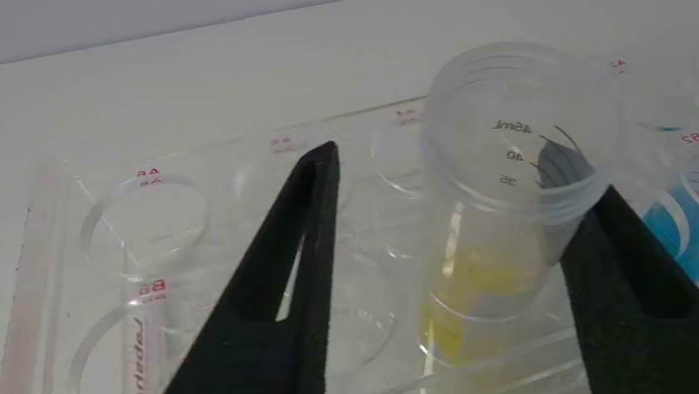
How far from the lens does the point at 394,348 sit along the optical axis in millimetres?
183

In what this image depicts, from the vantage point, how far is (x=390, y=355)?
0.595 ft

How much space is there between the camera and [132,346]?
0.645 feet

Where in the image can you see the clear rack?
[147,278]

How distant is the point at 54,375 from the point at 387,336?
4.54 inches

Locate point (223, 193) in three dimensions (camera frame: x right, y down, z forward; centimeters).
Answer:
(-5.4, -0.2, 23.6)

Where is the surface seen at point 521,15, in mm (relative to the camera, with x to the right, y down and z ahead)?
(103, -107, 301)

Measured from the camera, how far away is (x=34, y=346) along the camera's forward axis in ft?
0.66

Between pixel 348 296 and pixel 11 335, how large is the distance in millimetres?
123

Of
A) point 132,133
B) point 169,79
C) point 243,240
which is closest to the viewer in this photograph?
point 243,240

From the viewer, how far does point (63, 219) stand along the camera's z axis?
0.773ft

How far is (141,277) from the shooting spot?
0.21 meters

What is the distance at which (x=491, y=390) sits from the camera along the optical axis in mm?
172

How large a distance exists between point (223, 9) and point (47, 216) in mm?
151

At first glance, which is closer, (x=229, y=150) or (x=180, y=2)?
(x=229, y=150)

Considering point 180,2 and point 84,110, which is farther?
point 180,2

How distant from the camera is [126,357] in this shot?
0.637 ft

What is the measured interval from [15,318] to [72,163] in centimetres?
7.7
